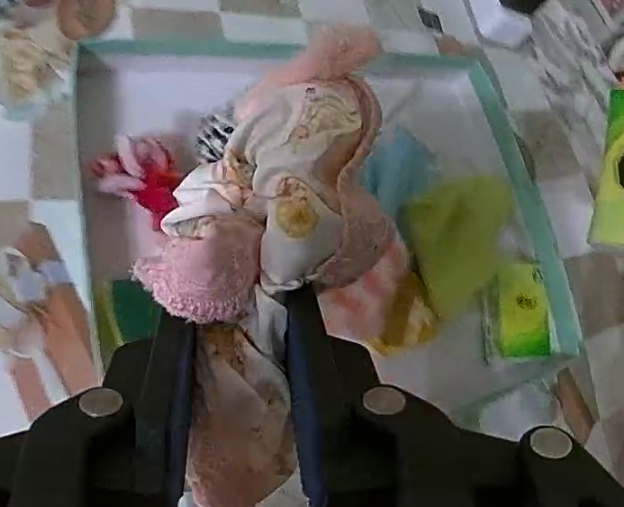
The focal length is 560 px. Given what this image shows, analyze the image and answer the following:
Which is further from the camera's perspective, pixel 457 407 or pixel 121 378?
pixel 457 407

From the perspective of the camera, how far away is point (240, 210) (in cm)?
11.0

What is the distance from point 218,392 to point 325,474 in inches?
1.51

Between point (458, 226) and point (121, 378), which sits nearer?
point (121, 378)

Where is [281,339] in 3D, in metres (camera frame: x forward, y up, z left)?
(0.113, -0.018, 0.006)

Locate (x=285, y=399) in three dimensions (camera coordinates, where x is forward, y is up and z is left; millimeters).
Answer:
(111, -30, 5)

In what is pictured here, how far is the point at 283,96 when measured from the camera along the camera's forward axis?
0.112 meters

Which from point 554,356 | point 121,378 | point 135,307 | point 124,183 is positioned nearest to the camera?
point 121,378

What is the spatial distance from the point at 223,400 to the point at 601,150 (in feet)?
1.667

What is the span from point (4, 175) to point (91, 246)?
2.46 inches

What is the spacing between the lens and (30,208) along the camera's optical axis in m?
0.256

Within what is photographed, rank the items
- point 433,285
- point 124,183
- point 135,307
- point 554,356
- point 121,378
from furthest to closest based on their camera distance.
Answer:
point 554,356, point 433,285, point 124,183, point 135,307, point 121,378

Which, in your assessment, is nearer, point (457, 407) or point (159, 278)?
point (159, 278)

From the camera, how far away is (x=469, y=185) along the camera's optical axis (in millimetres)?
329

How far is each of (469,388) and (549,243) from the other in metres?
0.116

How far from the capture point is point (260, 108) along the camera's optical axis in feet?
0.368

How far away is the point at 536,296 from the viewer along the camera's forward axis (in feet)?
1.141

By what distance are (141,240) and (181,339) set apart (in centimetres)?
18.5

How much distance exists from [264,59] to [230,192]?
23.6 centimetres

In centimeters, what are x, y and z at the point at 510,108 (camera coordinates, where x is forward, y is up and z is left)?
(44.6, 11.8, -17.4)

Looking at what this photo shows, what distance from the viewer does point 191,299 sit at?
10.3 cm

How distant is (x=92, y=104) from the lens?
28.3 centimetres

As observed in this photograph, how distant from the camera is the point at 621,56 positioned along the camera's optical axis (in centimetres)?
55.9
